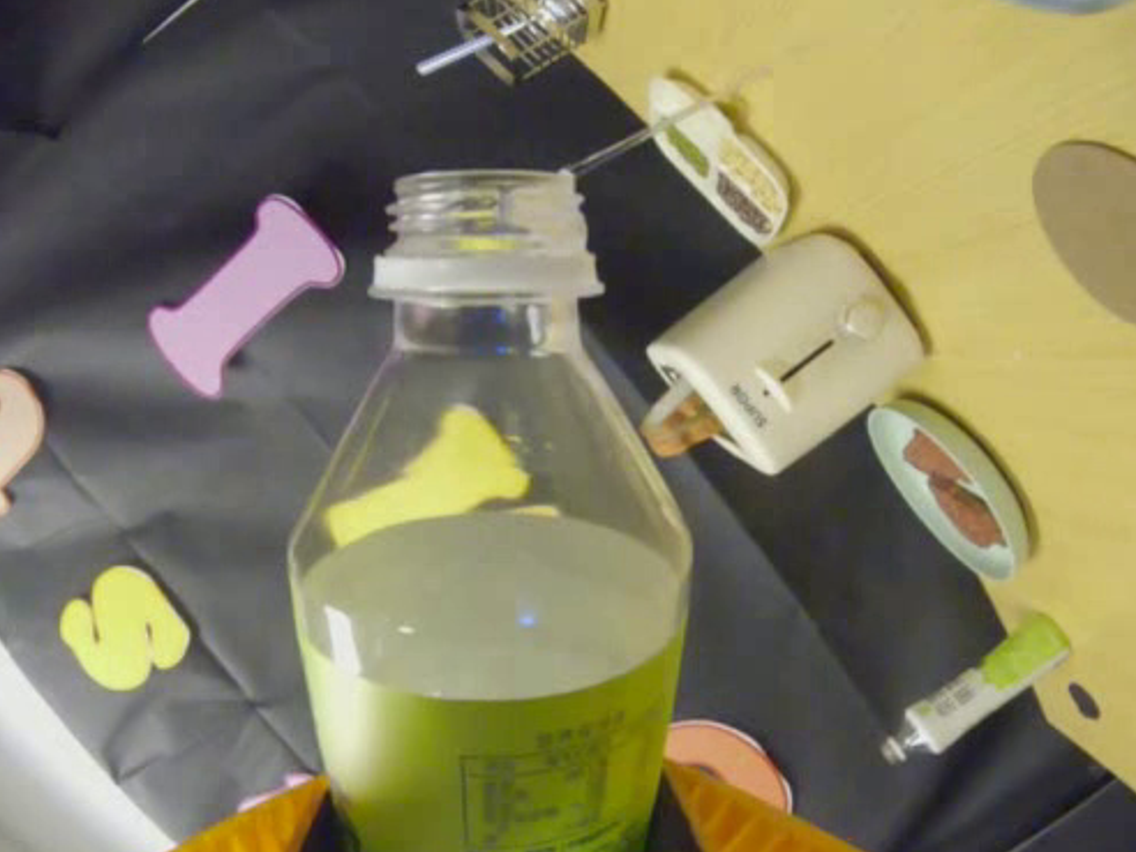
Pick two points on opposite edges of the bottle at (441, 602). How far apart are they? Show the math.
Actual size ~ 5.6 cm
Opposite edges: (294, 602), (684, 602)
Apparent size = 684 - 294 = 390 px
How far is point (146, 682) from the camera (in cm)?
99.0
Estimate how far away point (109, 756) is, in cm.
104.5
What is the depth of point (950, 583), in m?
0.745
